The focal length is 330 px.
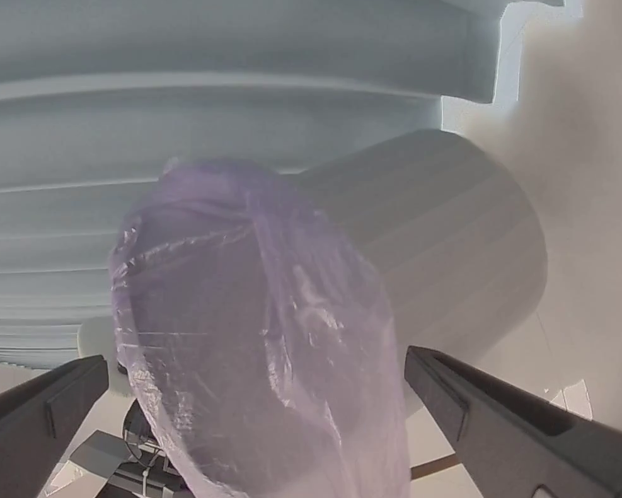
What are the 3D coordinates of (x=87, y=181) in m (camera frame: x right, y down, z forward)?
(-0.371, -0.104, 0.457)

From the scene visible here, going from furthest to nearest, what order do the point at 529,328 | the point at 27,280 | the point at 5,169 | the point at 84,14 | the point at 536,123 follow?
the point at 27,280, the point at 529,328, the point at 536,123, the point at 5,169, the point at 84,14

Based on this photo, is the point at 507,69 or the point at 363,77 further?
the point at 507,69

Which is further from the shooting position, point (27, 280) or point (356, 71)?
point (27, 280)

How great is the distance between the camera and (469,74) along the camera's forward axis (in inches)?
18.86

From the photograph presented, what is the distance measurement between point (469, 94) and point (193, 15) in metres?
0.452

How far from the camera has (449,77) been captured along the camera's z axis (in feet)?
1.534

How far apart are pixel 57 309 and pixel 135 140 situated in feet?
2.998

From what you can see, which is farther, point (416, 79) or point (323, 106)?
point (323, 106)

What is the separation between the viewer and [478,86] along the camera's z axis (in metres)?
0.495

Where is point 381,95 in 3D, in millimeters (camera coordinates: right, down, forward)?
(142, -289, 583)

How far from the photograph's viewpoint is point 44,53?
0.258 meters

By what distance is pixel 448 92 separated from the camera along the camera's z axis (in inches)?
18.83

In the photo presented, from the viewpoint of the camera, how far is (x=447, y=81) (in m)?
0.469

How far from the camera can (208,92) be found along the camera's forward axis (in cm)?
47.1

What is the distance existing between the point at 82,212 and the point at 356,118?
23.11 inches

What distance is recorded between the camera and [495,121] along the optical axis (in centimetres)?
56.5

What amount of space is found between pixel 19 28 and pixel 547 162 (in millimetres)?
794

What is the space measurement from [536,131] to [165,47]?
592mm

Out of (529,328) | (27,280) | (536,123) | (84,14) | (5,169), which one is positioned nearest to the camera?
(84,14)

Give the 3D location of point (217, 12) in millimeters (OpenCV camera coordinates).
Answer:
(-106, -280, 315)

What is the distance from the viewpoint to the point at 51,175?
42.9cm

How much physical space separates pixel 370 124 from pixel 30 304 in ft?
3.871
